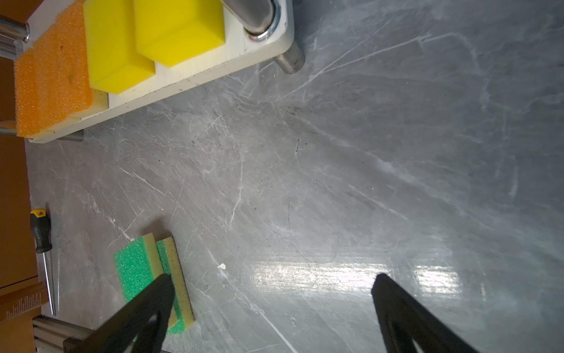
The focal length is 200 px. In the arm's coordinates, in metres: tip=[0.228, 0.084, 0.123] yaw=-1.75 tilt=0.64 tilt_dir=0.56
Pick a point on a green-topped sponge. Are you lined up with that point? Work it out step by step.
Green-topped sponge: pixel (165, 245)
Going straight down, the gripper lands at: (324, 224)
Gap right in the image ≈ -0.218 m
Gap up in the image ≈ -0.050 m
Image right, in the arm's axes = (cos(yaw), sin(yaw)) = (cos(-1.75), sin(-1.75)) = (-0.178, -0.984)
Image up, in the arm's axes = (-sin(yaw), cos(yaw)) = (0.984, -0.178)
Move = gap right × image right + gap up × image up = -0.218 × (-0.178, -0.984) + (-0.050) × (0.984, -0.178) = (-0.010, 0.223) m
New position = tip + move = (0.228, 0.084) + (-0.010, 0.223) = (0.218, 0.307) m
Length of the move = √((-0.010)² + 0.223²) = 0.223 m
Lined up (within 0.02 m)? 0.223 ≥ 0.02, so no
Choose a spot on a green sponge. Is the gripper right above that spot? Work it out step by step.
Green sponge: pixel (138, 264)
Going straight down, the gripper lands at: (324, 224)
Gap right in the image ≈ -0.232 m
Gap up in the image ≈ -0.065 m
Image right, in the arm's axes = (cos(yaw), sin(yaw)) = (cos(-1.75), sin(-1.75)) = (-0.178, -0.984)
Image up, in the arm's axes = (-sin(yaw), cos(yaw)) = (0.984, -0.178)
Move = gap right × image right + gap up × image up = -0.232 × (-0.178, -0.984) + (-0.065) × (0.984, -0.178) = (-0.023, 0.240) m
New position = tip + move = (0.228, 0.084) + (-0.023, 0.240) = (0.205, 0.324) m
Length of the move = √((-0.023)² + 0.240²) = 0.241 m
Lined up (within 0.02 m)? 0.241 ≥ 0.02, so no
